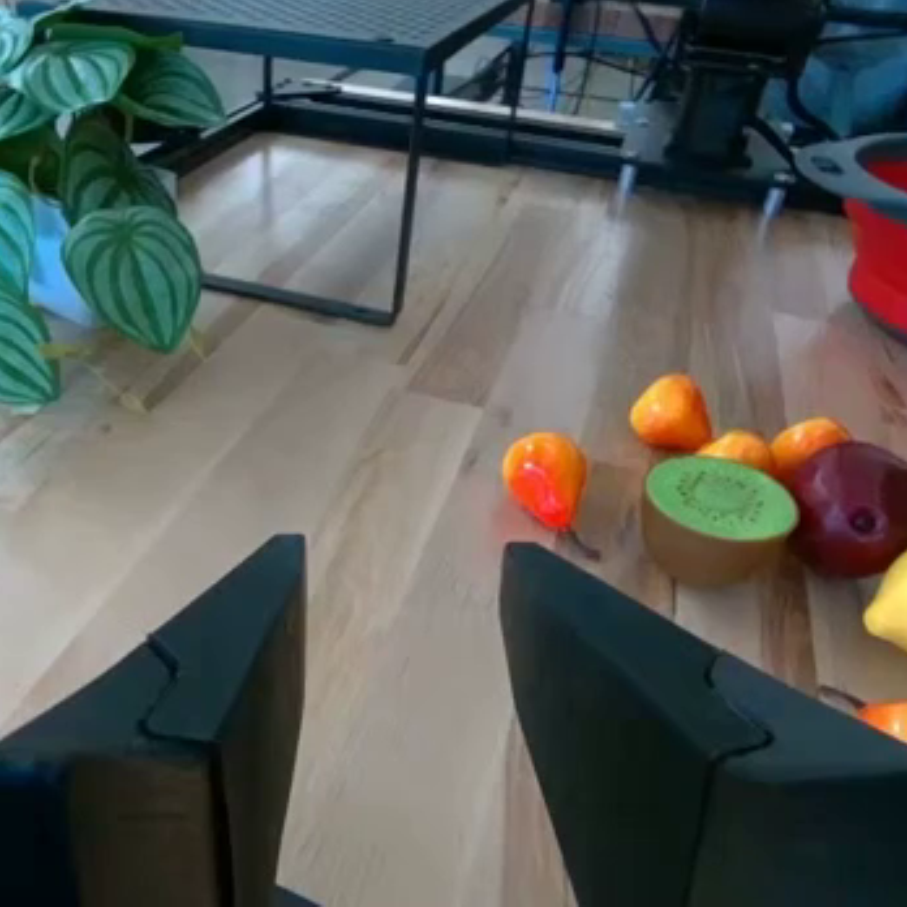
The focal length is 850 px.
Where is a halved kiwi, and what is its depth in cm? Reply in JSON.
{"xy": [723, 514], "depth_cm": 28.3}
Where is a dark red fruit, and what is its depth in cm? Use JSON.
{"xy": [856, 488], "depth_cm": 28.6}
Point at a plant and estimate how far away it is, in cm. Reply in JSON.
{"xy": [50, 82], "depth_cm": 35.6}
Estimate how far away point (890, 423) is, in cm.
39.7
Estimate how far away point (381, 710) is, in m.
0.250
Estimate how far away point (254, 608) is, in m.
0.084
